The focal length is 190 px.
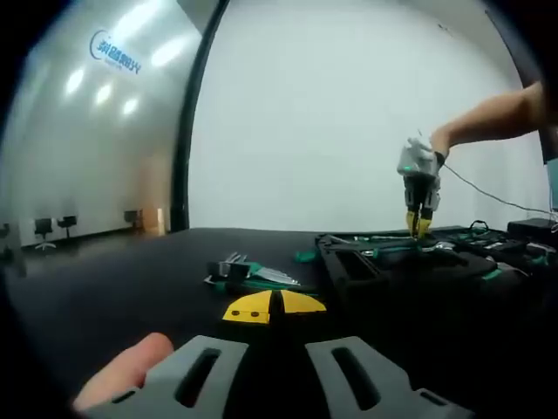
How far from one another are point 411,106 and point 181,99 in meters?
0.98

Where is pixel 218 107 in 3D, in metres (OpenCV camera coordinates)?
(-0.261, -0.414, 0.637)

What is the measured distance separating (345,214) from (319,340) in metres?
0.59

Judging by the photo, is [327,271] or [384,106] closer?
[327,271]

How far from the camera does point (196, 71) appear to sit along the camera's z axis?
60.9cm

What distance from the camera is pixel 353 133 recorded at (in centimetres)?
59.7

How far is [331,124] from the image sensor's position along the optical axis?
0.60 metres

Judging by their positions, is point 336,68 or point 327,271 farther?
point 336,68

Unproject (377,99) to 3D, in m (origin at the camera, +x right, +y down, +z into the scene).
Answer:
(0.378, -0.439, 0.574)

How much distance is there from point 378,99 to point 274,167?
1.690 ft

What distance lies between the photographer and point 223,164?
0.65m

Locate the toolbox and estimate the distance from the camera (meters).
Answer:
(410,262), 0.186 meters

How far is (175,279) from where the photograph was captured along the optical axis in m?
0.21

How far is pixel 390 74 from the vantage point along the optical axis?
0.55m

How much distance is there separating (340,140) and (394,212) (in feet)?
1.08

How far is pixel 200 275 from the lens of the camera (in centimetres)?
23.3

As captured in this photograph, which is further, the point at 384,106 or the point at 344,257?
the point at 384,106

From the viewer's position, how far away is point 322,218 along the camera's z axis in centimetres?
62.8
